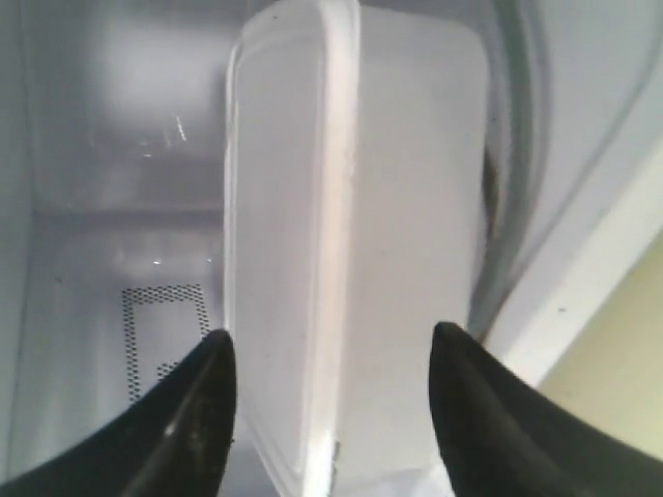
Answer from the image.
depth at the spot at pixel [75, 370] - 31 cm.
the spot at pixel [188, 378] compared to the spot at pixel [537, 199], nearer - The spot at pixel [188, 378].
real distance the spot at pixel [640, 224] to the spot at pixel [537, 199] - 3 cm.
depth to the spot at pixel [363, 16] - 16 cm.
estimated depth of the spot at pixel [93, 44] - 35 cm.
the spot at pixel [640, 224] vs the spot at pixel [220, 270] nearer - The spot at pixel [640, 224].
